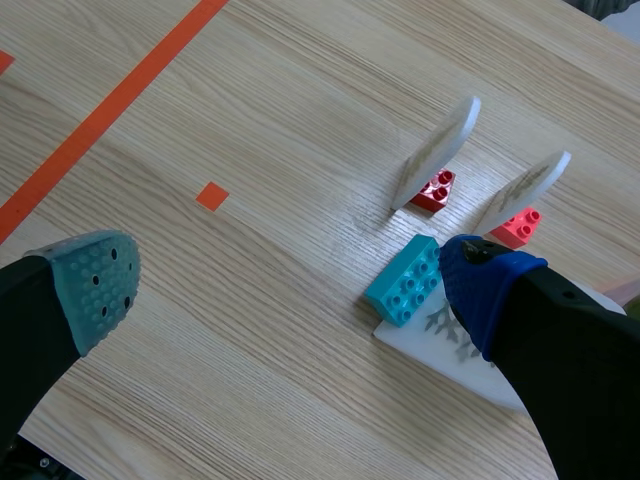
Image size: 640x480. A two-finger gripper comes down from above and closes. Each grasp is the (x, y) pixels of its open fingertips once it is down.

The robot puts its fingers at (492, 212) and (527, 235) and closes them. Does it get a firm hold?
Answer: No

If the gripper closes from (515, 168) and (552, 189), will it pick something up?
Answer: Yes

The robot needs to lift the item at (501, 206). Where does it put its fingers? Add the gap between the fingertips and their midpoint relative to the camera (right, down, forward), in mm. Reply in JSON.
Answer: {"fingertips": [[514, 174], [548, 197]], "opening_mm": 29, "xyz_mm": [148, -37, 280]}

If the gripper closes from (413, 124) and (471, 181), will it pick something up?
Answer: Yes

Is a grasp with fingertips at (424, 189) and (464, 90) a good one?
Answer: Yes

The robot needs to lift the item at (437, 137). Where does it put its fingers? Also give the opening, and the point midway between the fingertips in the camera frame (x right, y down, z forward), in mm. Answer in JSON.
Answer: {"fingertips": [[425, 133], [469, 153]], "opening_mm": 33, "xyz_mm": [82, -64, 263]}

